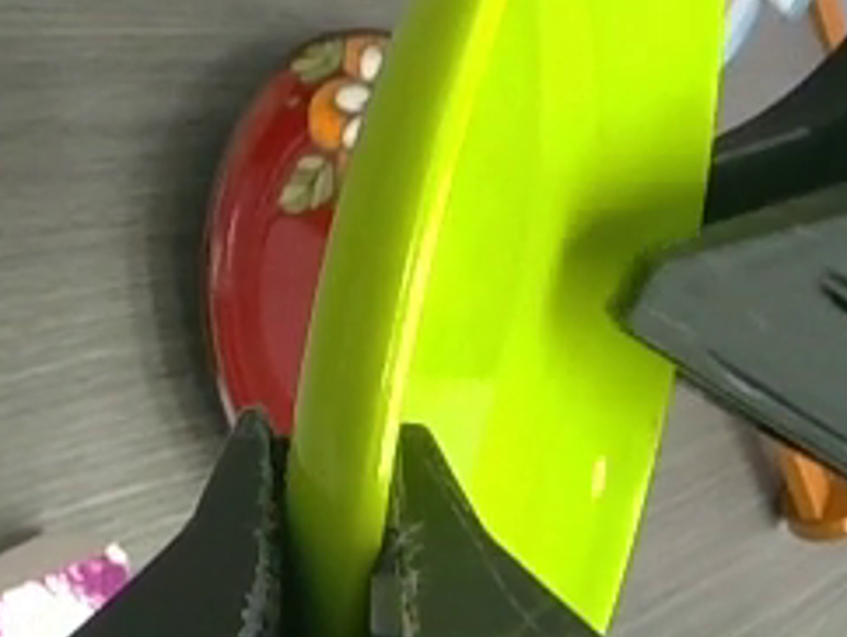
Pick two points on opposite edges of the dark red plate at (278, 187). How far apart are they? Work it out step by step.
Real size ~ 10.8 cm
Edge pixels: (227, 408), (319, 38)
Size in the image = sqrt((319 - 227)**2 + (408 - 38)**2) = 381 px
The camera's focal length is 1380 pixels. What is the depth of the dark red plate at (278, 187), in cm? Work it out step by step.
Depth = focal length * real size / size in the image = 1380 * 10.8 / 381 = 39.1 cm
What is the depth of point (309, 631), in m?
0.109
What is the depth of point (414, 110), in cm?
11.6
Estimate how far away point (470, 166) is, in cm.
18.7
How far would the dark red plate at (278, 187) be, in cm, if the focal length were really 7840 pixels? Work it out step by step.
Depth = focal length * real size / size in the image = 7840 * 10.8 / 381 = 222.2 cm
